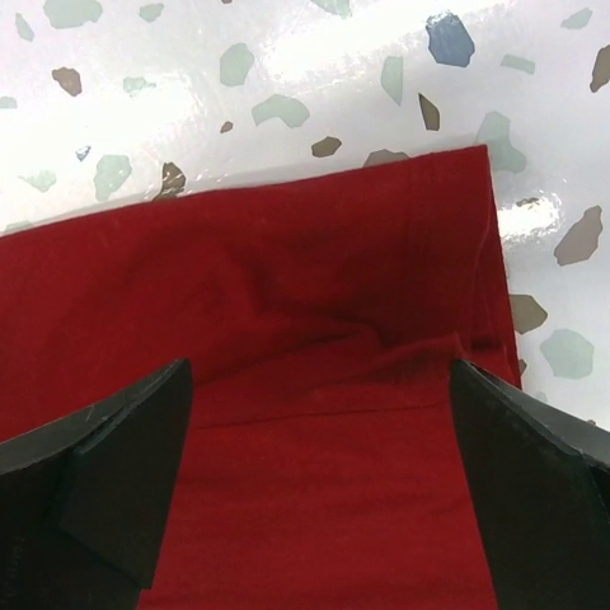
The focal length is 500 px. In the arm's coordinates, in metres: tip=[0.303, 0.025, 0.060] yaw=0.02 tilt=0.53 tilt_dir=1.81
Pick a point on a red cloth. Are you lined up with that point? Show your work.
Red cloth: at (323, 299)
Going straight down, the gripper lands at: (335, 318)
Error right in the image ≈ -0.005 m
Error up in the image ≈ 0.008 m
Image right, in the arm's axes = (cos(yaw), sin(yaw)) = (cos(0.02), sin(0.02)) = (1.000, 0.020)
Image up, in the arm's axes = (-sin(yaw), cos(yaw)) = (-0.020, 1.000)
Move = error right × image right + error up × image up = -0.005 × (1.000, 0.020) + 0.008 × (-0.020, 1.000) = (-0.005, 0.008) m
Goal = tip + move = (0.303, 0.025) + (-0.005, 0.008) = (0.298, 0.033) m
Distance to move = √((-0.005)² + 0.008²) = 0.009 m
Lined up (within 0.02 m)? 0.009 < 0.02, so yes
